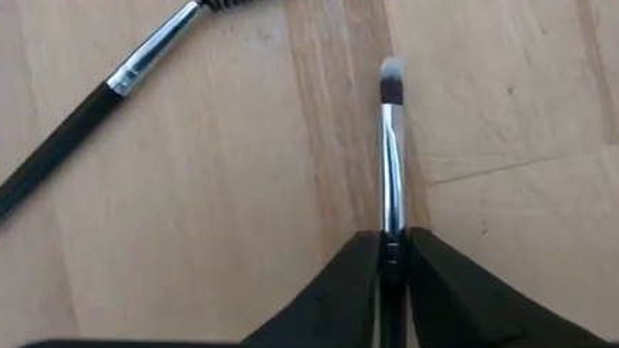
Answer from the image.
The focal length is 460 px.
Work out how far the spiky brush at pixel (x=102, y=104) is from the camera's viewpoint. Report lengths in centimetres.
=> 11.5
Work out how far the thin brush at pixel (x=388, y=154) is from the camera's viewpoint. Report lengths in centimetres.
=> 10.6
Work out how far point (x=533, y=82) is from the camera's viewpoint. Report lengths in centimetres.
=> 10.2
